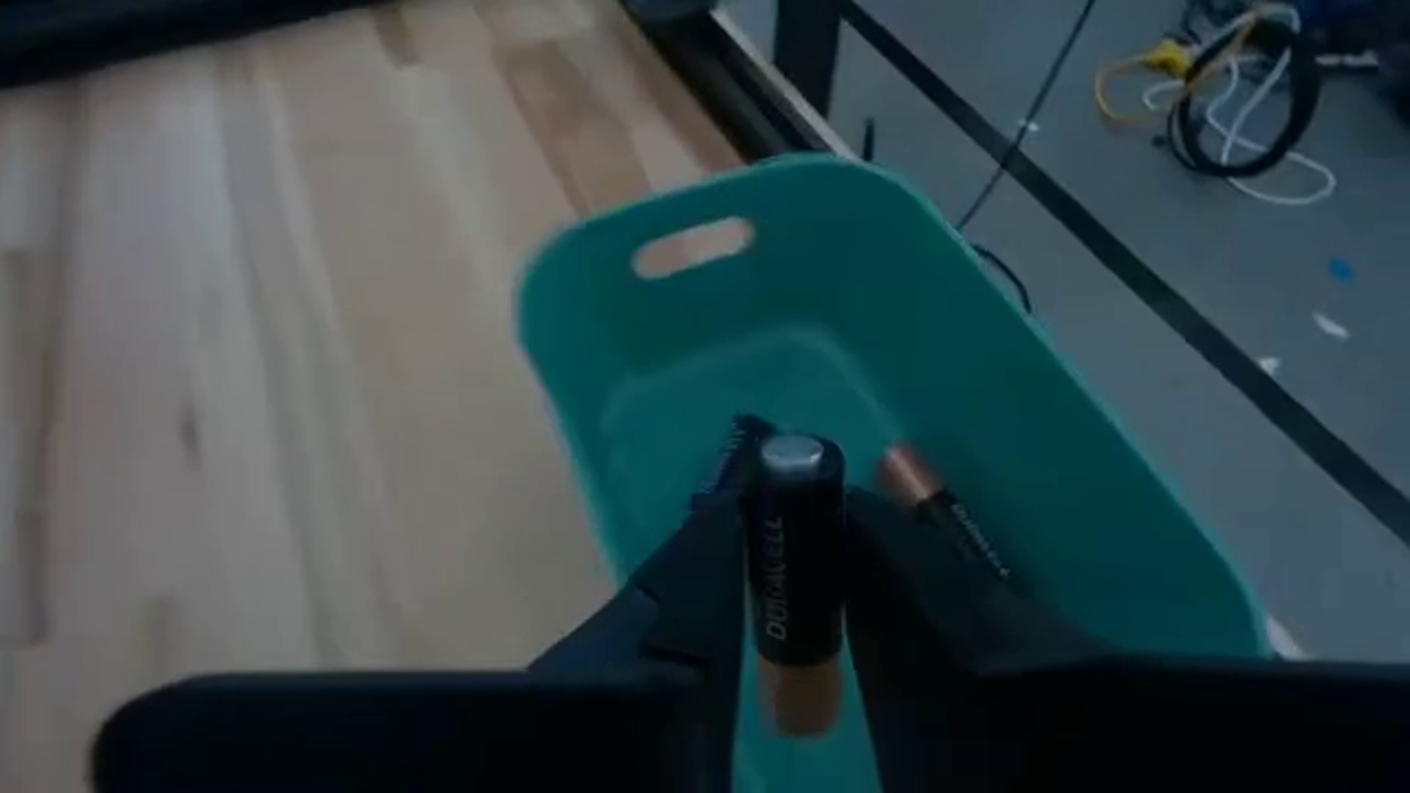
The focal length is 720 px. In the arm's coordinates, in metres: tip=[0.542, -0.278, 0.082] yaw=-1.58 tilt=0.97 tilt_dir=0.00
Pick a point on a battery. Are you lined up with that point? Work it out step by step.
Battery: at (796, 578)
Spot straight below the gripper: (781, 521)
Gap right in the image ~ 0.001 m
Gap up in the image ~ -0.012 m
Image right, in the arm's axes = (cos(yaw), sin(yaw)) = (cos(-1.58), sin(-1.58)) = (-0.009, -1.000)
Image up, in the arm's axes = (-sin(yaw), cos(yaw)) = (1.000, -0.009)
Move = gap right * image right + gap up * image up = 0.001 * (-0.009, -1.000) + (-0.012) * (1.000, -0.009) = (-0.012, -0.001) m
Goal = tip + move = (0.542, -0.278) + (-0.012, -0.001) = (0.530, -0.279) m
Distance to move = sqrt((-0.012)**2 + (-0.001)**2) = 0.012 m
Lined up (within 0.02 m)? 0.012 < 0.02, so yes
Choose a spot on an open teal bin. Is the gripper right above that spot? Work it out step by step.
Open teal bin: at (1036, 441)
Spot straight below the gripper: (781, 521)
Gap right in the image ~ 0.060 m
Gap up in the image ~ 0.035 m
Image right, in the arm's axes = (cos(yaw), sin(yaw)) = (cos(-1.58), sin(-1.58)) = (-0.009, -1.000)
Image up, in the arm's axes = (-sin(yaw), cos(yaw)) = (1.000, -0.009)
Move = gap right * image right + gap up * image up = 0.060 * (-0.009, -1.000) + 0.035 * (1.000, -0.009) = (0.034, -0.060) m
Goal = tip + move = (0.542, -0.278) + (0.034, -0.060) = (0.576, -0.338) m
Distance to move = sqrt(0.034**2 + (-0.060)**2) = 0.069 m
Lined up (within 0.02 m)? 0.069 >= 0.02, so no
